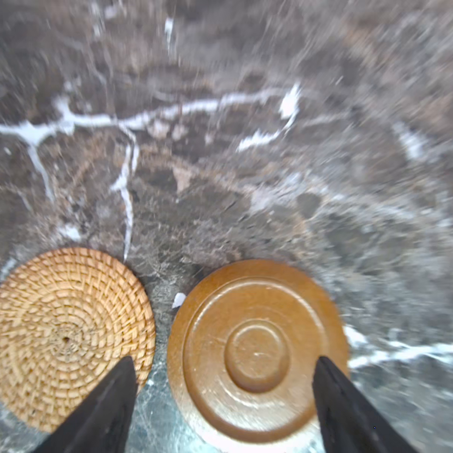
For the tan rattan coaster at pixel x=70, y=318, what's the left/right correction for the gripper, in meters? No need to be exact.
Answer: left 0.09 m
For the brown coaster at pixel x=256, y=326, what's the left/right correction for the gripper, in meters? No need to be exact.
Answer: right 0.02 m
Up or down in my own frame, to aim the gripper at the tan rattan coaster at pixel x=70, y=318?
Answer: down
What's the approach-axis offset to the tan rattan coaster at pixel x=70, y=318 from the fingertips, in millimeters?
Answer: 57 mm
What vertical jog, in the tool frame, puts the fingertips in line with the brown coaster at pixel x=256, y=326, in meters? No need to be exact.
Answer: down 0.03 m
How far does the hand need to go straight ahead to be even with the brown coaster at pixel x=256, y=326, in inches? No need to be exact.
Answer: 2 in
